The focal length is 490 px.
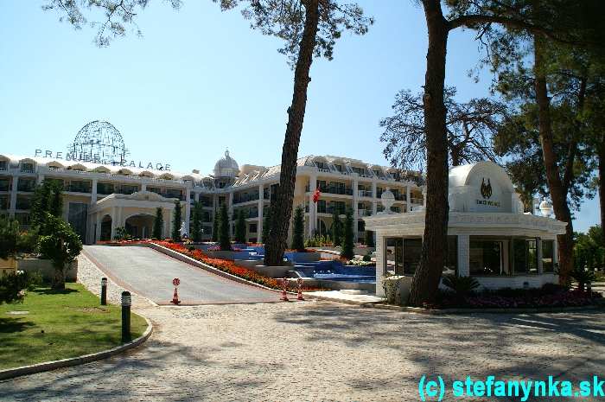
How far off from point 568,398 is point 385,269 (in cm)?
1314

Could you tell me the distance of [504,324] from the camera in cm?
1256

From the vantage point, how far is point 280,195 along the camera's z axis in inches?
987

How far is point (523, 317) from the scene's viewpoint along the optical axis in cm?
1409

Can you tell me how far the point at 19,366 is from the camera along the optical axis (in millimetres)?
7211

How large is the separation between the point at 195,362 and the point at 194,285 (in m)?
14.0

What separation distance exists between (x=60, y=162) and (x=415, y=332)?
201 ft

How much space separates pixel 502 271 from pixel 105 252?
25145 millimetres

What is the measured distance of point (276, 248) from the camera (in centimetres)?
2509

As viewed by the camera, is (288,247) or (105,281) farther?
(288,247)

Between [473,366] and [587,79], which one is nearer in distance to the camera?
[473,366]

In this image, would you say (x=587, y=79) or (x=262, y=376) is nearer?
(x=262, y=376)

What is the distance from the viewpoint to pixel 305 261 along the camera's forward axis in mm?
34406

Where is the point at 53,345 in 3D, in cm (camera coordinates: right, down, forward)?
(-445, 258, 870)

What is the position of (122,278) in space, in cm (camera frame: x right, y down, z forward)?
(-846, 365, 2288)

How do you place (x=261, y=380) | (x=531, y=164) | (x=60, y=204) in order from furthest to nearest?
(x=60, y=204) → (x=531, y=164) → (x=261, y=380)

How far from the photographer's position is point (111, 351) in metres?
8.66

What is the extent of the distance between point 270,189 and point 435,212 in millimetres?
45131

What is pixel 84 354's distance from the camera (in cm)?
820

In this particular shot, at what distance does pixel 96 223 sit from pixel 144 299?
4241 centimetres

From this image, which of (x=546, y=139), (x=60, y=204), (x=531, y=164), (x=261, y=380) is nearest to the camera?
(x=261, y=380)

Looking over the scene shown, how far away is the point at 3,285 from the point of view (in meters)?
10.6

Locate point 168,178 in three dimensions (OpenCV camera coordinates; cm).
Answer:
(-1871, -315, 6825)
